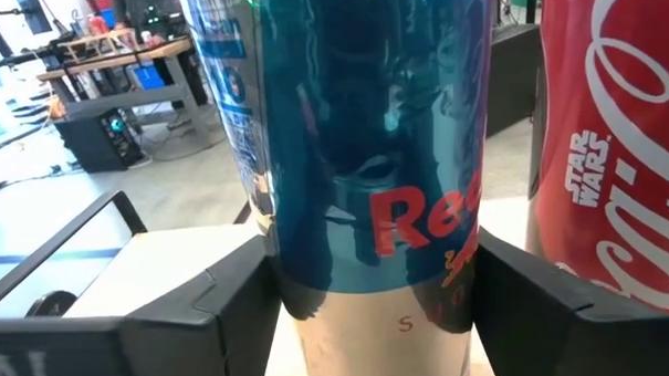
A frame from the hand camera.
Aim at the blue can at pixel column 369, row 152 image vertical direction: up
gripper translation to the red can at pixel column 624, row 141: 2 inches right, 1 inch up, 1 inch back
